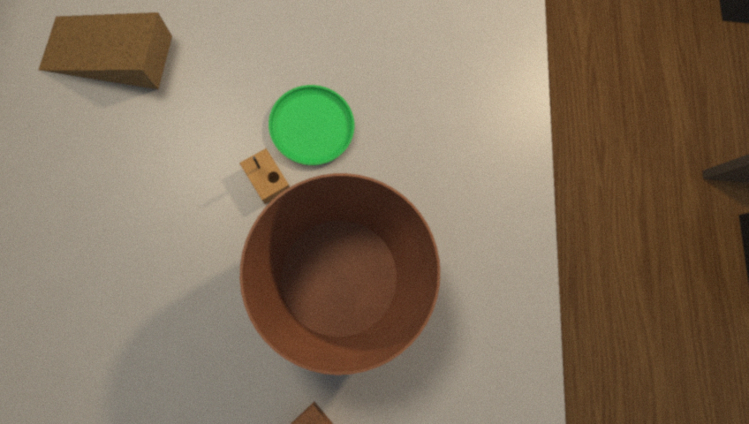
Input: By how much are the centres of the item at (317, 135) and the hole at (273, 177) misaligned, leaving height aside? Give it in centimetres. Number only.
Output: 11.3
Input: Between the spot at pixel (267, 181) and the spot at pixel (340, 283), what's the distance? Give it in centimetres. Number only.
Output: 19.4
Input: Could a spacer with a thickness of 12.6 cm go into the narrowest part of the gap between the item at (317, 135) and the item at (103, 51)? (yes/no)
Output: yes
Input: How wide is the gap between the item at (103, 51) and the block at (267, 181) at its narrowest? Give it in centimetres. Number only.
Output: 19.4
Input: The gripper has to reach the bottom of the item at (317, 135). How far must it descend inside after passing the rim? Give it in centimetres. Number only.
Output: 0.8
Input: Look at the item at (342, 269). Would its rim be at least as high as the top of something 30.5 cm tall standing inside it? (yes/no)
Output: no
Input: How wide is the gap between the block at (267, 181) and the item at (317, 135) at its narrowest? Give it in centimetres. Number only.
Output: 1.5
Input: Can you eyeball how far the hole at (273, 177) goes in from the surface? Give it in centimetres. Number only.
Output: 2.4
